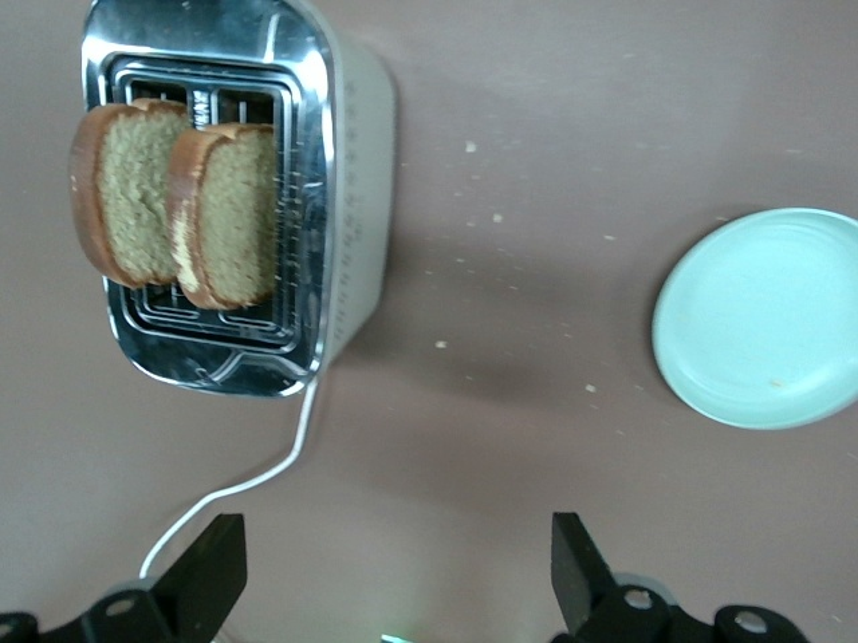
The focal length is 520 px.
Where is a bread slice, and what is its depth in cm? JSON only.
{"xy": [124, 141], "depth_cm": 27.5}
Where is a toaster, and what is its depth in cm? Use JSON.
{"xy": [243, 60], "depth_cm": 27.7}
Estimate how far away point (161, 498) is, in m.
0.618
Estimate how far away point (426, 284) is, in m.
0.491
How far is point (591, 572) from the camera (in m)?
0.116
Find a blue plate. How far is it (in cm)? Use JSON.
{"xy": [755, 324], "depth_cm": 45.7}
